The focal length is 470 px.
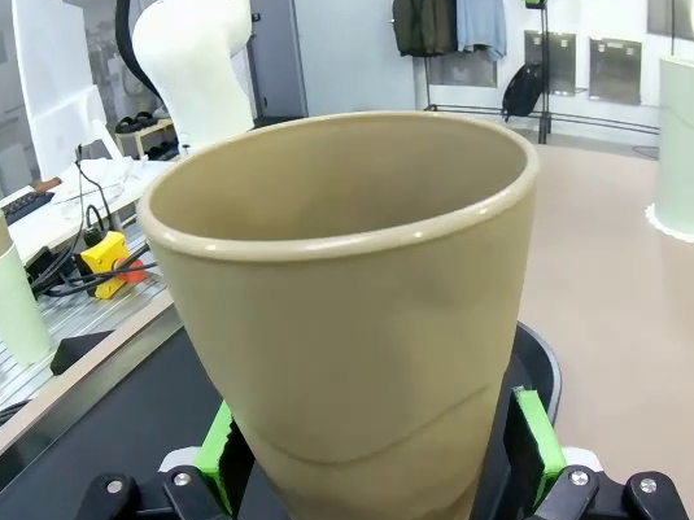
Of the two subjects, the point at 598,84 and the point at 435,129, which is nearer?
the point at 435,129

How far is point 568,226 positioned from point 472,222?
369 millimetres

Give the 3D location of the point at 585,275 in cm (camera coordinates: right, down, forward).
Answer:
(17.9, 1.1, 32.2)

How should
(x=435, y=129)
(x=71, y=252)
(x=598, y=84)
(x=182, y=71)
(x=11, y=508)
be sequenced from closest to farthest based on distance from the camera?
(x=435, y=129)
(x=11, y=508)
(x=182, y=71)
(x=71, y=252)
(x=598, y=84)

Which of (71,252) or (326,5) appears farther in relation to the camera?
(326,5)

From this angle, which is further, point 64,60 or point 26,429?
point 64,60

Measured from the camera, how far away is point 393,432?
8.9 cm

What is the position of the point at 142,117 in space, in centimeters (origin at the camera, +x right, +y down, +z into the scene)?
(-128.4, -89.1, 265.8)

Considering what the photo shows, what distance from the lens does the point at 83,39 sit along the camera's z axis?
1066mm

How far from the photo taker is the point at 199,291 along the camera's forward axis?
73mm

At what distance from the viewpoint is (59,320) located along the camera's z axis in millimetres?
621

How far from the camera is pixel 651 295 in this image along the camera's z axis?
0.287 m

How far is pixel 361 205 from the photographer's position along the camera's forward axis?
13.2 centimetres

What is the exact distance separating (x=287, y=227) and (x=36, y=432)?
22.9cm

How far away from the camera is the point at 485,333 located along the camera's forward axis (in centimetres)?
8.5

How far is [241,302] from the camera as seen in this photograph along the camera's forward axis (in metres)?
0.069

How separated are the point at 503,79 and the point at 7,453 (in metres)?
3.971

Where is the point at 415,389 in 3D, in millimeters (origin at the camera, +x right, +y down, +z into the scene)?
(13, 24, 83)

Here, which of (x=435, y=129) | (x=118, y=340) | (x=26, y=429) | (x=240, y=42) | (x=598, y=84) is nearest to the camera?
(x=435, y=129)

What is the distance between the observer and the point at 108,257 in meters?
0.644

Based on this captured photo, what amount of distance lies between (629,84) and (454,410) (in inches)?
152.68

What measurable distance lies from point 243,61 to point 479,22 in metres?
2.524

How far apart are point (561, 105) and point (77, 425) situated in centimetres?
388.3
